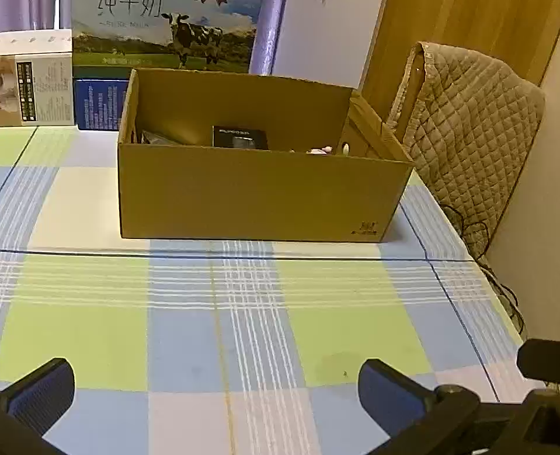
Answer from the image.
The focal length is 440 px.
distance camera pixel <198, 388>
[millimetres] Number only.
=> 364
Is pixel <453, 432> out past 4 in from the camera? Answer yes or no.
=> No.
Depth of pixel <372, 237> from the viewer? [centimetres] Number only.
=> 56.9
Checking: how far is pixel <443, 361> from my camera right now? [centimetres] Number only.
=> 44.7
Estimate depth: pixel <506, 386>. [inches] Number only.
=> 17.1
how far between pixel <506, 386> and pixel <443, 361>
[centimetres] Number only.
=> 9.1
